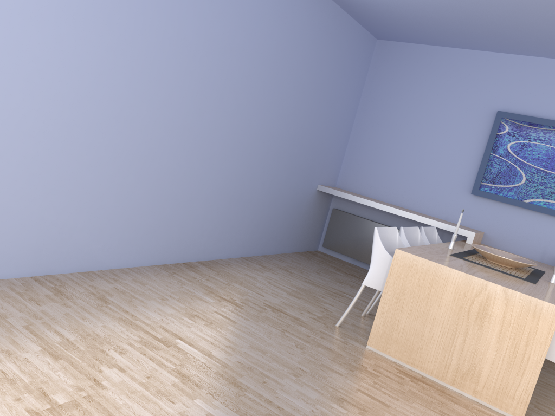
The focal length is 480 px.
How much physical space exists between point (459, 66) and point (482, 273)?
9.82 ft

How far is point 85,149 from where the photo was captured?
3.05 m

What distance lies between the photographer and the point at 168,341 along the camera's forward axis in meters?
2.63

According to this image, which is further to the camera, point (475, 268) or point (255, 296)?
point (255, 296)

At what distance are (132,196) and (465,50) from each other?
3.93 meters

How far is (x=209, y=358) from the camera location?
256 centimetres

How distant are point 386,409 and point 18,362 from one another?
179cm

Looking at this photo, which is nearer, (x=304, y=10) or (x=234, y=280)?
(x=234, y=280)

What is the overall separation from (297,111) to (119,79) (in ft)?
7.08

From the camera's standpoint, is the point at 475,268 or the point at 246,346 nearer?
the point at 246,346

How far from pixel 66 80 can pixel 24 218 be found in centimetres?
85

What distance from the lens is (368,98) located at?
5.85m

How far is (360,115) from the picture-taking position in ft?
19.4

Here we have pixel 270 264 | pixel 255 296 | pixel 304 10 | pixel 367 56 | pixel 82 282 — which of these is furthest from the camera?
pixel 367 56

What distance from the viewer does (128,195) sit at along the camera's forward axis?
343 centimetres

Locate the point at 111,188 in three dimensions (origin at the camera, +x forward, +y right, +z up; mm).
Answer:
(3301, -1137, 136)

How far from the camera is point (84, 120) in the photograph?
299cm

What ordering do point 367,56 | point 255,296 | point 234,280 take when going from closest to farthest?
point 255,296, point 234,280, point 367,56

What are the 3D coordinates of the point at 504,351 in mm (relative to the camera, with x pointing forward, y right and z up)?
(2829, 1338, -847)

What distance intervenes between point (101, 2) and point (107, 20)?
4.0 inches

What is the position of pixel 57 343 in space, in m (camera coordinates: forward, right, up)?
(2.31, -1.06, -0.65)

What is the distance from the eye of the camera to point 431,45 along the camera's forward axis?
17.9 feet

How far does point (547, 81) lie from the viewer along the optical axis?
4811mm
